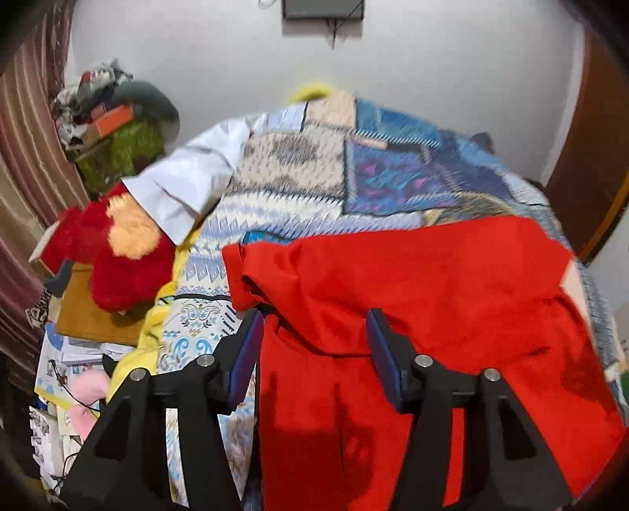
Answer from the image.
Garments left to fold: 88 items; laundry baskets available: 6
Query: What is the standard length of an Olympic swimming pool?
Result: 50 metres
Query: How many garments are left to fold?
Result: 88 items
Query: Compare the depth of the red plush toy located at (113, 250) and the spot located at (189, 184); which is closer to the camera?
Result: Should be the red plush toy.
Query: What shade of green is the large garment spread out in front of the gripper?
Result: It is not green; it is red.
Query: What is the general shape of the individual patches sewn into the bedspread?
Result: Roughly rectangular
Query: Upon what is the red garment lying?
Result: On the patchwork bedspread
